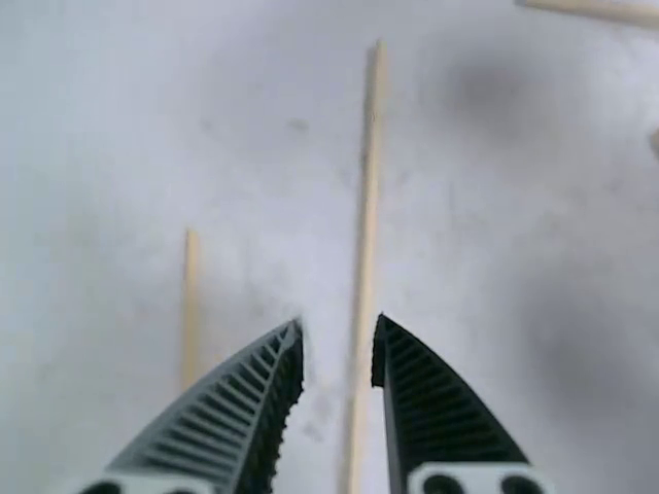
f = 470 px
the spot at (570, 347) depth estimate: 171 millimetres
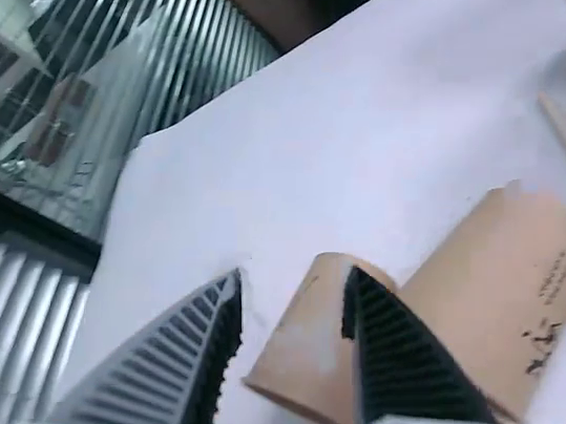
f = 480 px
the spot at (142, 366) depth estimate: 96 millimetres
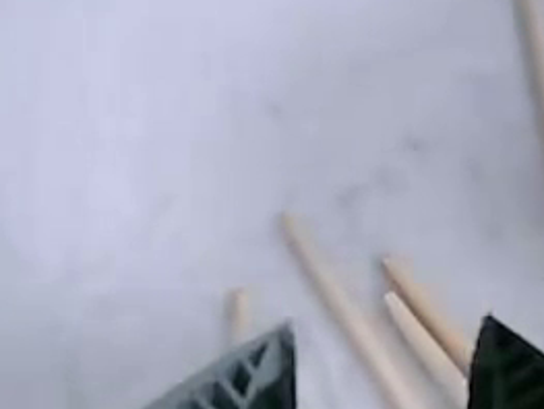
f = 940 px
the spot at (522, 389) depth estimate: 121 millimetres
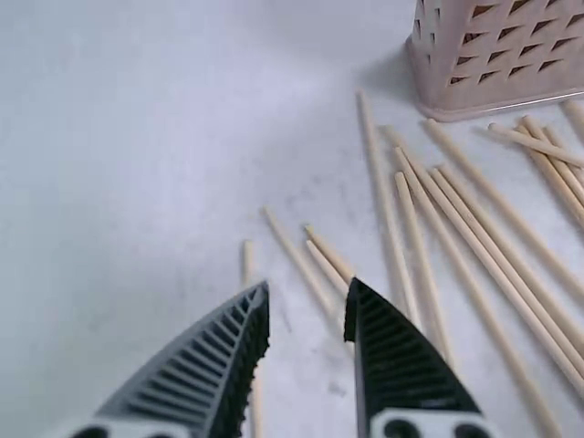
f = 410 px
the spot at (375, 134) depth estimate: 230 millimetres
